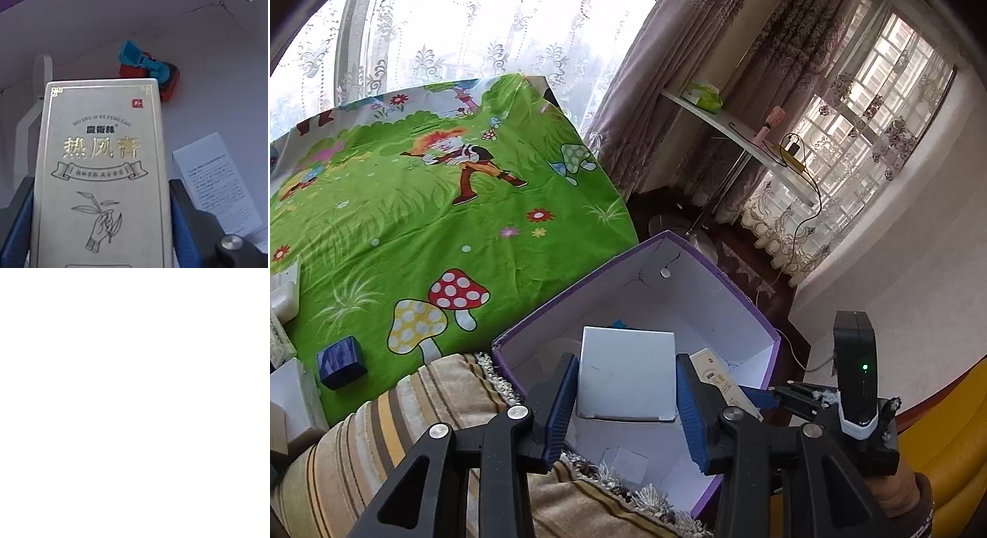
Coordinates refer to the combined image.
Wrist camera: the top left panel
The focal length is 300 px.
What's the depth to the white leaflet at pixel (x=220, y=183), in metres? 0.217 m
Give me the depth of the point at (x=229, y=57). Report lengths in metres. 0.288 m
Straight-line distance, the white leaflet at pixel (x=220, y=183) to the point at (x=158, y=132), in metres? 0.119 m
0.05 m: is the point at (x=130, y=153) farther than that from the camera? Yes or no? Yes
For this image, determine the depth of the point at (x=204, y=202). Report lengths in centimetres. 21.3 cm
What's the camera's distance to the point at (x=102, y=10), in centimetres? 25.8 cm
